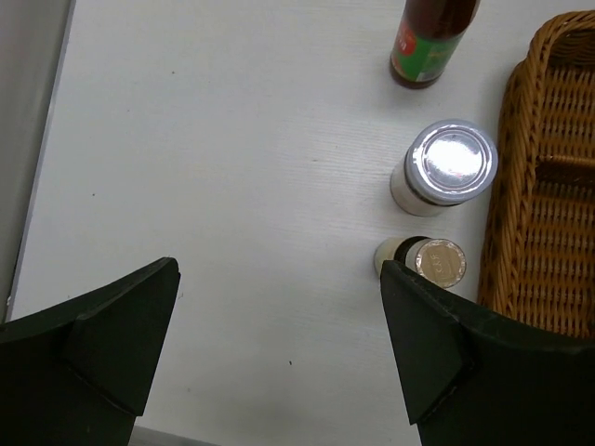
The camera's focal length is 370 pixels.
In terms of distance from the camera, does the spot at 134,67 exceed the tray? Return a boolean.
true
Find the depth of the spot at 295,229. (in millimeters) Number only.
364
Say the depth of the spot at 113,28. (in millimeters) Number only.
411
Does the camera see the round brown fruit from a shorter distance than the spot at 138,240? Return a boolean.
not visible
